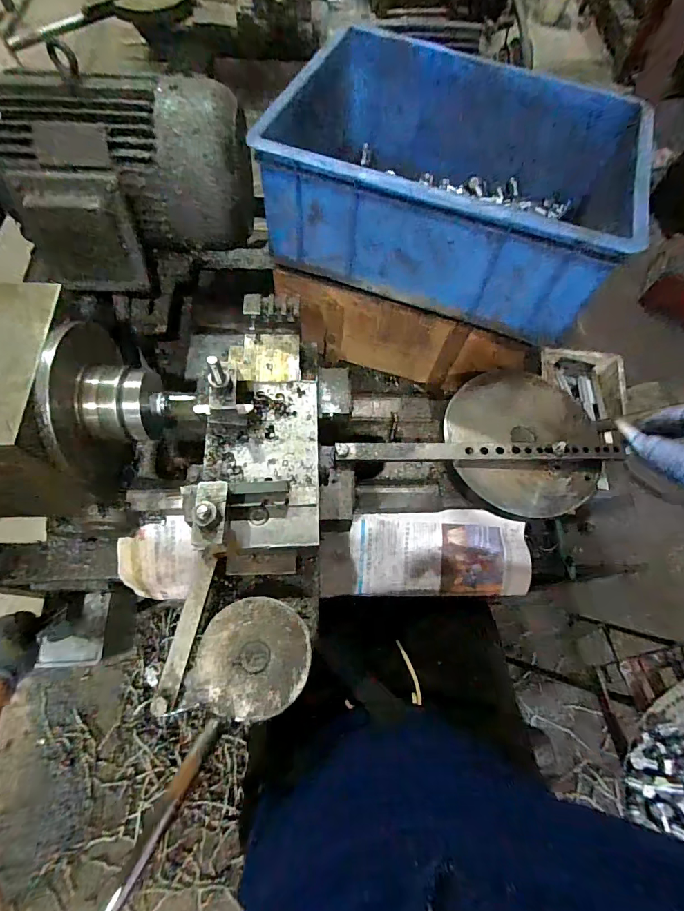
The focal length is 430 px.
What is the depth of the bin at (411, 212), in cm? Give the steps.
Endpoints: (249, 130), (650, 238)
Actual span ≈ 50.9 cm
Span in pixels = √((650 - 249)² + (238 - 130)²) = 415 px
Distance = focal length × actual span / span in pixels = 430 × 50.9 / 415 = 52.7 cm
